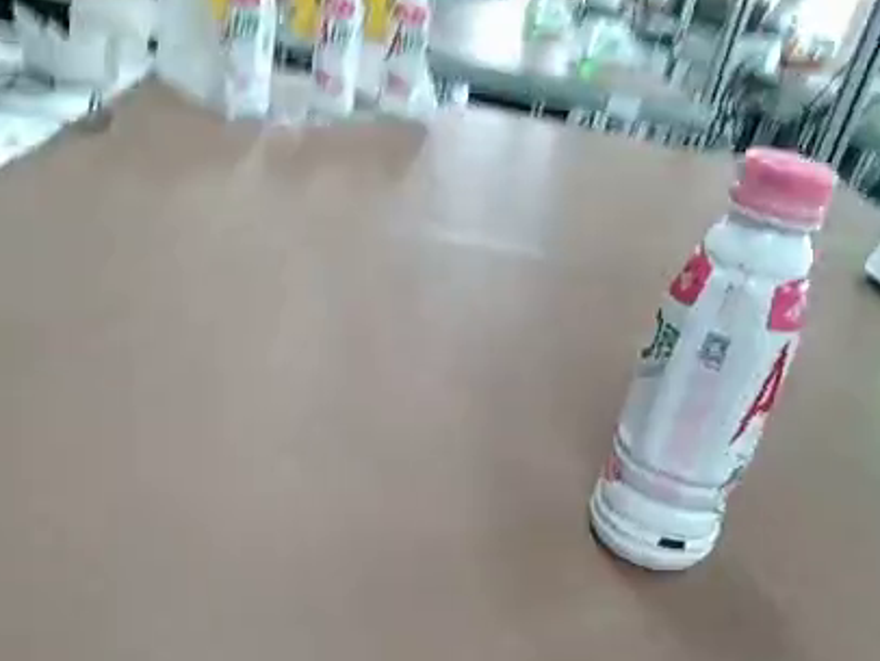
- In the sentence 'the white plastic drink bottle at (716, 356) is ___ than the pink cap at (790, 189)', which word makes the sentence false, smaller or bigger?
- smaller
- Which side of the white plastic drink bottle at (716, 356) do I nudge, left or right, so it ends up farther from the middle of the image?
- left
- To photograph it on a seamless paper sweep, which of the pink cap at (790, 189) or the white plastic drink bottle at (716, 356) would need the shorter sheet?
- the pink cap
